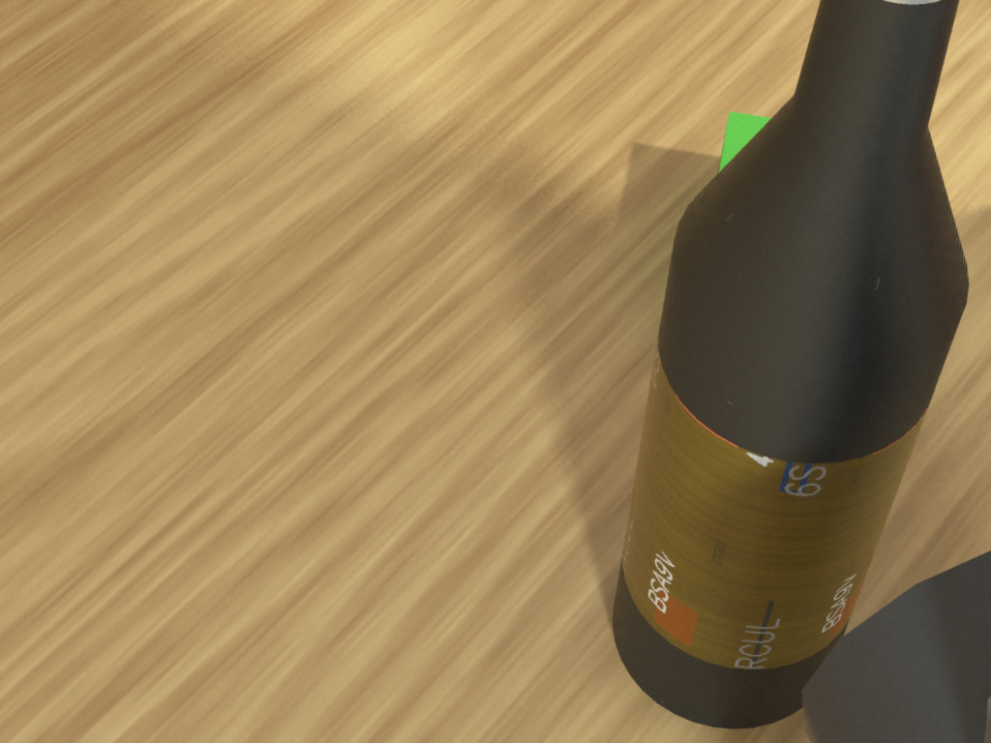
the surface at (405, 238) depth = 28.0 in
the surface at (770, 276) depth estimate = 17.0 in
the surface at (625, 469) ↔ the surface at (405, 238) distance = 5.4 in
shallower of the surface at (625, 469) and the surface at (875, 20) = The surface at (875, 20)
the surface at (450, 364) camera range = 26.5 in
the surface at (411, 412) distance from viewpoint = 26.0 in
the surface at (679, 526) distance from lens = 20.2 in
